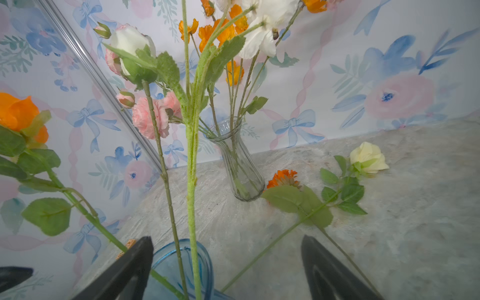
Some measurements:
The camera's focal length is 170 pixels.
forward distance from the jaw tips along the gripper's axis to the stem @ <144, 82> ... 16 centimetres
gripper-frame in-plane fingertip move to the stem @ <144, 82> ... Left 11 centimetres; up 6 centimetres
